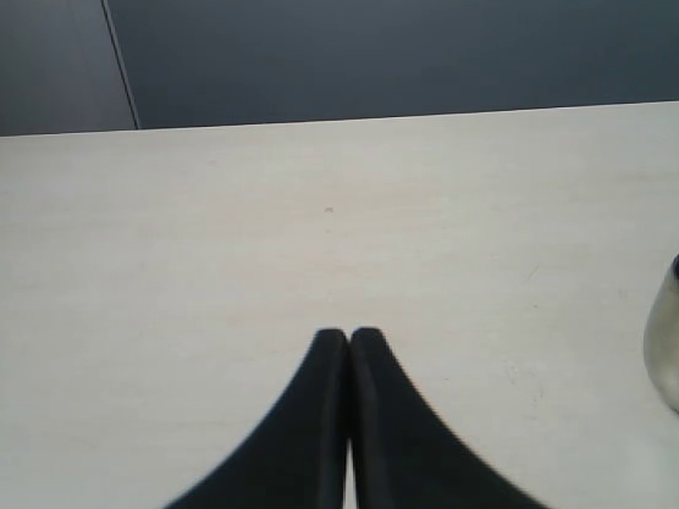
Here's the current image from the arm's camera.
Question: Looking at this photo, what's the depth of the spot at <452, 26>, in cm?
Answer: Approx. 89.1 cm

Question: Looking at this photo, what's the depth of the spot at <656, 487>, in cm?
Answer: Approx. 30.6 cm

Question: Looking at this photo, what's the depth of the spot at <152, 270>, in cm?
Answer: Approx. 48.4 cm

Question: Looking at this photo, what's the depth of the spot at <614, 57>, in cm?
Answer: Approx. 92.1 cm

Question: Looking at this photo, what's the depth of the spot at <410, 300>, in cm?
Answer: Approx. 43.6 cm

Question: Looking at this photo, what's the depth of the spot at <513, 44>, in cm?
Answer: Approx. 90.9 cm

